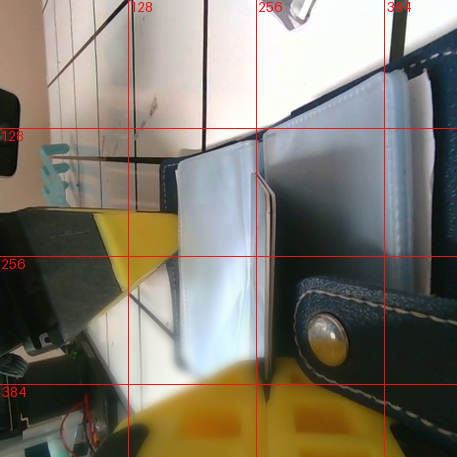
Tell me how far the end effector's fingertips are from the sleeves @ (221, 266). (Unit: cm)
6.0 centimeters
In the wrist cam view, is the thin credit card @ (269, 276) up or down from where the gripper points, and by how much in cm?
up: 3.0 centimeters
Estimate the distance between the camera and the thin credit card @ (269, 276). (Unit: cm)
7.9 centimeters
